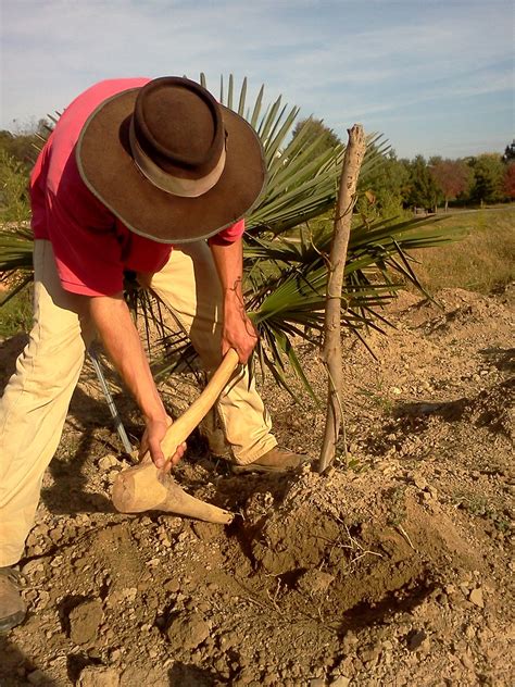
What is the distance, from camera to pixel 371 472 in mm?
2602

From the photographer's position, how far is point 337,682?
1.91 meters

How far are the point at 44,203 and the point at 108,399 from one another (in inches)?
49.2

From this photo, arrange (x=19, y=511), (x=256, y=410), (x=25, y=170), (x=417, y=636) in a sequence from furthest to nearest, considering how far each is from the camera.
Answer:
1. (x=25, y=170)
2. (x=256, y=410)
3. (x=19, y=511)
4. (x=417, y=636)

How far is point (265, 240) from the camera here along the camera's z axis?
3.20 meters

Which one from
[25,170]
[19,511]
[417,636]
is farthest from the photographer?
[25,170]

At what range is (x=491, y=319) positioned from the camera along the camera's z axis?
6363 millimetres

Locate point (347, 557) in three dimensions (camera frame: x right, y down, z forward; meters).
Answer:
(0.31, 0.73, 2.37)

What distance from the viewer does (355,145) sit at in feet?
7.43

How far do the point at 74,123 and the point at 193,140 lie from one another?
1.89ft

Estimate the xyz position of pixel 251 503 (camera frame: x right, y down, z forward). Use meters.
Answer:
(-0.02, 0.63, 2.69)

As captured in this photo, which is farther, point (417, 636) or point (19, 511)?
point (19, 511)

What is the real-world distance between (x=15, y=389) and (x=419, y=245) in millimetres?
1591

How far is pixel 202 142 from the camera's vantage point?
1.79 metres

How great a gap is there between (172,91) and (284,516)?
1493 mm

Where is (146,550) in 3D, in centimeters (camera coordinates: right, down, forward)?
(-43, 80, 265)

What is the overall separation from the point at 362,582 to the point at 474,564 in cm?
38

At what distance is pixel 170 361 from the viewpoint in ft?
11.1

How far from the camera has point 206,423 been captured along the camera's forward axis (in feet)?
11.0

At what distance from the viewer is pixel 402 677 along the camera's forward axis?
191 centimetres

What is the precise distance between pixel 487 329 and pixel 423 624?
14.9 feet

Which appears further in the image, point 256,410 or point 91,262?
point 256,410

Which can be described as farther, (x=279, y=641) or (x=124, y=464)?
(x=124, y=464)
